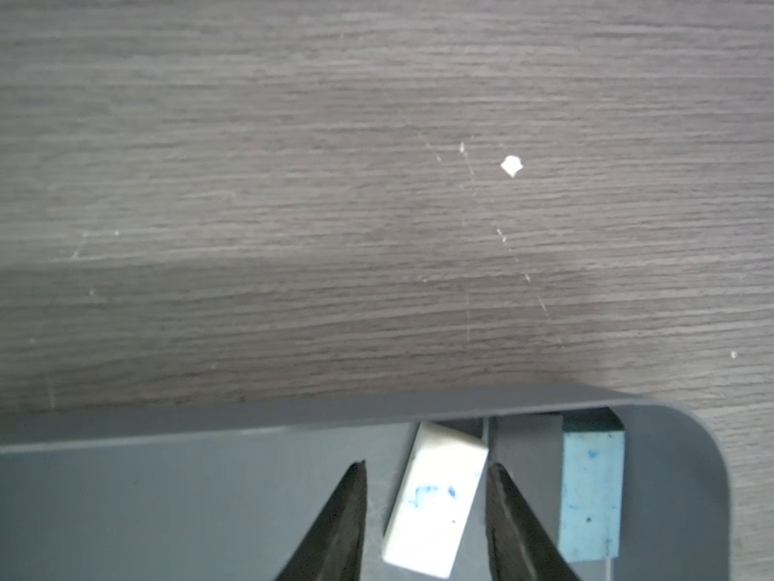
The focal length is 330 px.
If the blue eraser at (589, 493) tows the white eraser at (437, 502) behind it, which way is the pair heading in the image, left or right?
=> right
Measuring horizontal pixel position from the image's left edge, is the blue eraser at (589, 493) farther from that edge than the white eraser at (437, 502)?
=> yes
